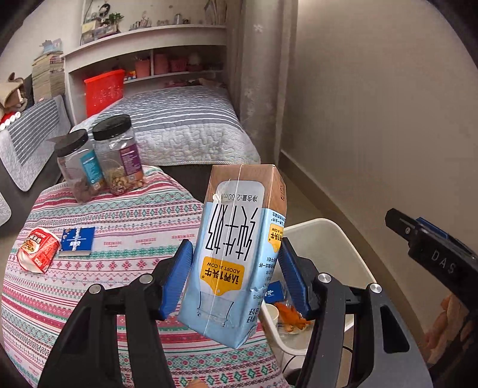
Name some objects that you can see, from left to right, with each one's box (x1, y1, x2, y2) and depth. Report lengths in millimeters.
- striped bedspread: [73, 86, 260, 166]; 443 mm
- red storage bin: [84, 70, 125, 117]; 539 mm
- clear jar with black lid: [92, 115, 144, 195]; 310 mm
- pink basket: [154, 54, 169, 75]; 877 mm
- pink basket: [170, 58, 188, 72]; 942 mm
- flat blue carton: [178, 165, 287, 349]; 101 mm
- white trash bin: [261, 218, 376, 356]; 382 mm
- flat blue carton: [264, 281, 285, 304]; 409 mm

